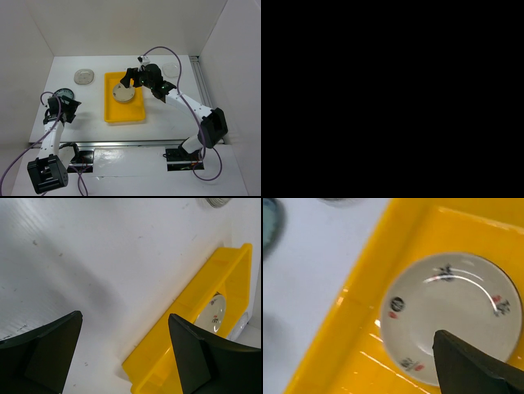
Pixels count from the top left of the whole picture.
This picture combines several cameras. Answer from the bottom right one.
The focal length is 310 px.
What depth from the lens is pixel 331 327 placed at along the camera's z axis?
0.37 m

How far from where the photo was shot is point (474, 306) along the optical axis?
0.36 meters

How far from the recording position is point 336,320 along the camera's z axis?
1.236 ft

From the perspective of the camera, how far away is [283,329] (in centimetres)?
46.3

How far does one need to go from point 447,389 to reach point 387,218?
0.29 metres

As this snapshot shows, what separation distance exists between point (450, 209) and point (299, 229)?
25.6 centimetres

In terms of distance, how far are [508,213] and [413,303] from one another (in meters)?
0.15

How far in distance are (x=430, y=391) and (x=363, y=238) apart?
0.786 feet

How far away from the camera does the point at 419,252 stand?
423mm

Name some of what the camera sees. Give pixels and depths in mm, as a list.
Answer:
- cream plate (451, 316): 368 mm

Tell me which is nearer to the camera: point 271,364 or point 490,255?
point 490,255

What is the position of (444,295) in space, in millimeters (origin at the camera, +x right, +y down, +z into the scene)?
(60, -1, 376)

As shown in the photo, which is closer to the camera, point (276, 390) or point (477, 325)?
point (477, 325)

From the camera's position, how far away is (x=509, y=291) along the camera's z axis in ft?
1.09

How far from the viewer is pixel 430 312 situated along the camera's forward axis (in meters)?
0.38

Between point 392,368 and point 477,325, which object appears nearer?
point 477,325

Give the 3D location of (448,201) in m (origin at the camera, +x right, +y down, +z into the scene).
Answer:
(0.072, -0.124, 0.412)

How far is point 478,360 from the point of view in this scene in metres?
0.10
